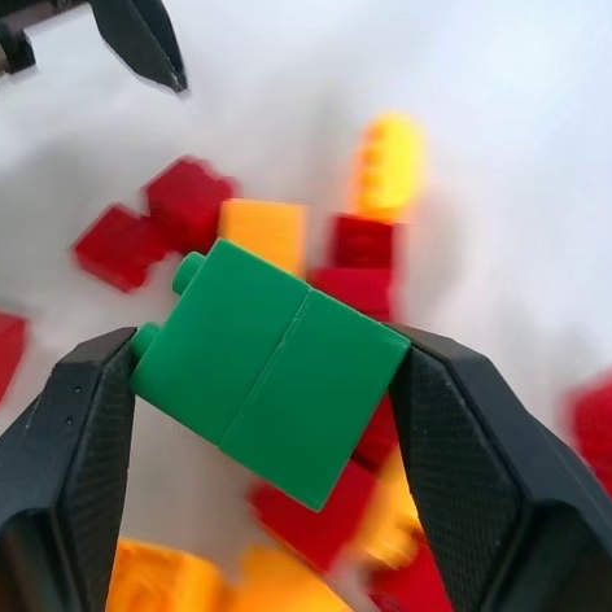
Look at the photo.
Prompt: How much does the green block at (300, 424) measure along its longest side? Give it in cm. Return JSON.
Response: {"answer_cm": 3.3}

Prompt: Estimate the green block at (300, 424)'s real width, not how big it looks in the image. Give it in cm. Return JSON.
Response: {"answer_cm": 2.0}

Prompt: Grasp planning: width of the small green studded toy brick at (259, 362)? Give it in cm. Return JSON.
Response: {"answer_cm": 3.9}

